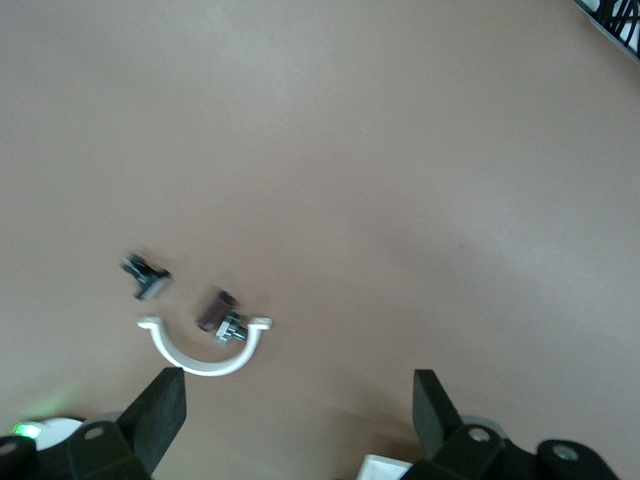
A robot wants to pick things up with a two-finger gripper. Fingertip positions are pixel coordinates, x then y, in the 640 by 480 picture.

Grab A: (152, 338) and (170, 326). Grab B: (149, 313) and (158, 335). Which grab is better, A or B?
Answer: A

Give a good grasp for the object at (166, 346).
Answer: [[154, 349], [175, 329]]

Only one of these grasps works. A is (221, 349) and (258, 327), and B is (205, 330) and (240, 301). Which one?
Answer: B

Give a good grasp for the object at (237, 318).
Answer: [[208, 296], [232, 341]]

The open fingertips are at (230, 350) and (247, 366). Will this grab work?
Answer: Yes

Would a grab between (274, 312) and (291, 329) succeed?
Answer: No

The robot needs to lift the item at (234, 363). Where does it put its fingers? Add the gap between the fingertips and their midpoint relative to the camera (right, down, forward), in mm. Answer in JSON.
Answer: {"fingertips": [[234, 348], [248, 364]], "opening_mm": 35, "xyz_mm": [-131, 180, 619]}

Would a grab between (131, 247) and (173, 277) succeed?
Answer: No

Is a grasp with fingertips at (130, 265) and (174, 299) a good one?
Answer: No

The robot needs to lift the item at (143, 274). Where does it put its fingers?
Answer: [[122, 258], [162, 291]]

